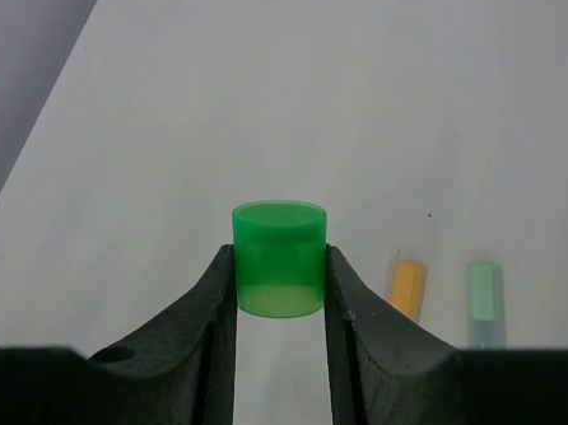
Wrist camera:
* **sensor-to-point at (392, 289) distance:** 410 millimeters
* **sensor-to-point at (259, 48) distance:** 571 millimeters
* **sensor-to-point at (372, 313) distance:** 96 millimeters
* **sensor-to-point at (506, 275) distance:** 391 millimeters
* **sensor-to-point at (516, 256) distance:** 392 millimeters
* **sensor-to-point at (367, 166) distance:** 468 millimeters
